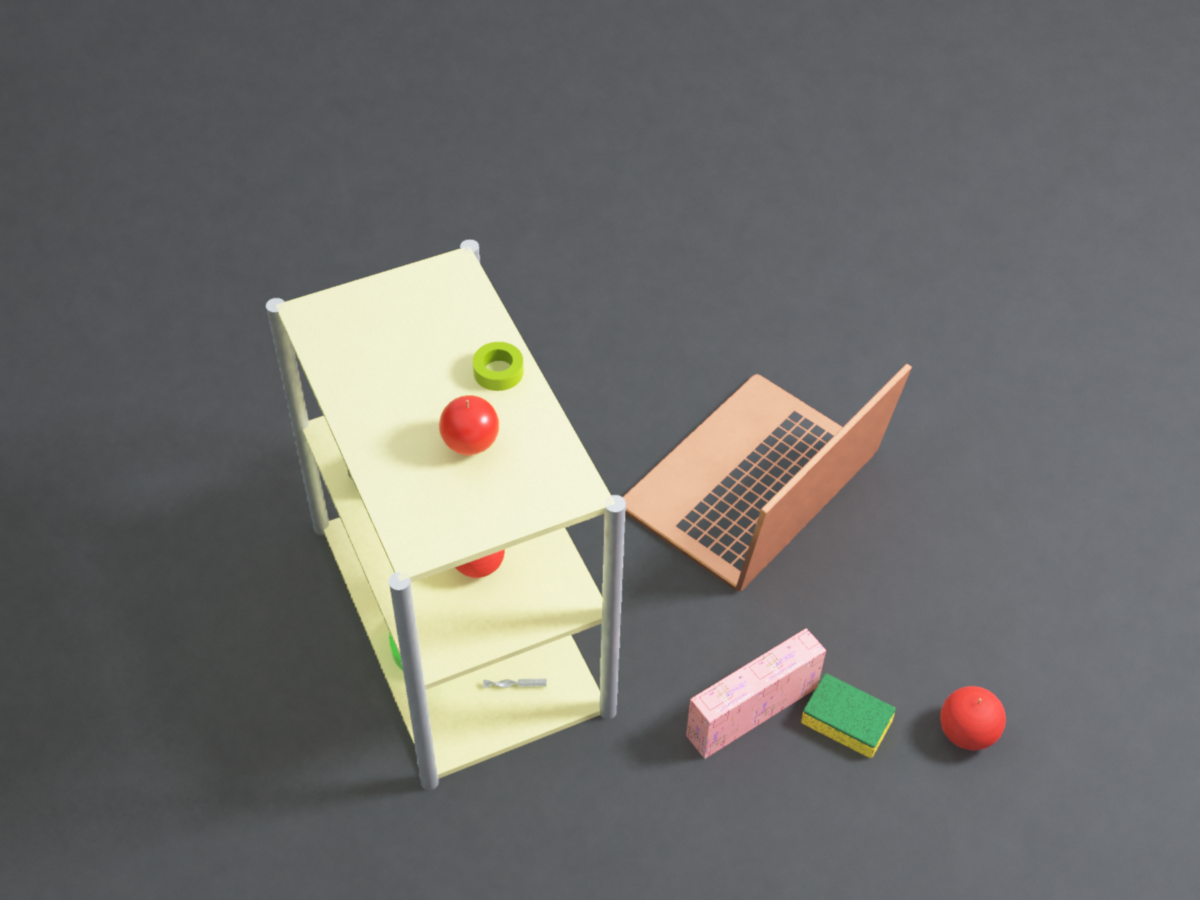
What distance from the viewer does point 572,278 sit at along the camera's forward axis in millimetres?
2438

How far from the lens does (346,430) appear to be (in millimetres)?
1702

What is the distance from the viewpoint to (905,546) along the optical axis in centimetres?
214.4

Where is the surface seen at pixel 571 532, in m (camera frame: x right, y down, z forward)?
(-0.038, 0.109, 2.150)

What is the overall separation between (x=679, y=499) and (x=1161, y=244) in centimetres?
91.0

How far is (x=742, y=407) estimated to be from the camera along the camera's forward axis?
2272 millimetres

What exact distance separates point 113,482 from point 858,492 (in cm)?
100.5

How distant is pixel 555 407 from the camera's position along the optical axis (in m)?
1.73

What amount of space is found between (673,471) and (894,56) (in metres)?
0.99

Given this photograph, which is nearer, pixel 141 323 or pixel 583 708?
pixel 583 708

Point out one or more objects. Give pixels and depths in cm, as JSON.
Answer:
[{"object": "box", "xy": [754, 693], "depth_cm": 190.1}, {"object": "laptop", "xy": [749, 470], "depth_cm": 220.3}]

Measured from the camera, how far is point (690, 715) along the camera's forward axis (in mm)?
1921

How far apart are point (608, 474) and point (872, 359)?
1.434 feet

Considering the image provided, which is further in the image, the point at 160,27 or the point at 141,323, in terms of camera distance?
the point at 160,27

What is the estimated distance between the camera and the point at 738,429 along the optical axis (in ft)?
7.37

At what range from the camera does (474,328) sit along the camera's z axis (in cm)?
179.4

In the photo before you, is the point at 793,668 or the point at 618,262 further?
the point at 618,262

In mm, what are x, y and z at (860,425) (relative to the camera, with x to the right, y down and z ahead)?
(328, -31, 2048)
